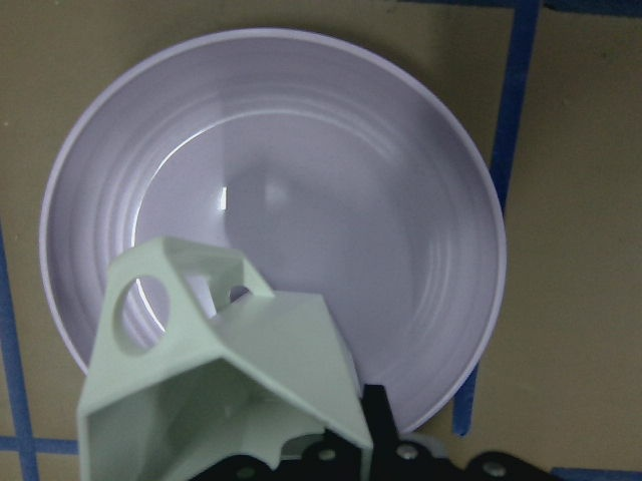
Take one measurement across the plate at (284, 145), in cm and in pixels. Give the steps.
True size ≈ 19.4 cm
Edge pixels: (52, 174), (504, 259)
Size in pixels = sqrt((504 - 52)^2 + (259 - 174)^2) = 460 px
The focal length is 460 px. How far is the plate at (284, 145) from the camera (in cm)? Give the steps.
Depth = focal length * true size / size in pixels = 460 * 19.4 / 460 = 19.4 cm
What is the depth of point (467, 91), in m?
0.203
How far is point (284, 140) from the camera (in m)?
0.206
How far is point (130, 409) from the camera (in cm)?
14.0
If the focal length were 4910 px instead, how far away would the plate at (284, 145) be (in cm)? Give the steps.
Depth = focal length * true size / size in pixels = 4910 * 19.4 / 460 = 207.1 cm
